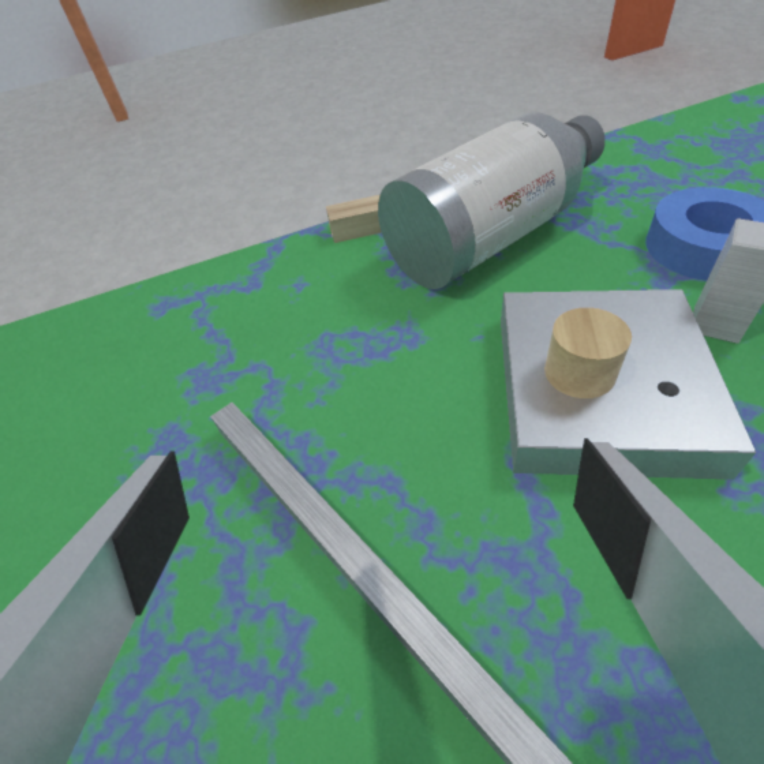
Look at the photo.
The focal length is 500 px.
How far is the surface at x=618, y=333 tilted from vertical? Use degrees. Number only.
90
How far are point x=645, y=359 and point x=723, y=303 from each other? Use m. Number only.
0.051
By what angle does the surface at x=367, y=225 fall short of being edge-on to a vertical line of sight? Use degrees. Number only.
0
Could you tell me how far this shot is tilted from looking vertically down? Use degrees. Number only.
41
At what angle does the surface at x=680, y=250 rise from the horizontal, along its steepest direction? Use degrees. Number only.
90
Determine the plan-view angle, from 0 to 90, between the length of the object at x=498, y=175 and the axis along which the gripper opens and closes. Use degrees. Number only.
38
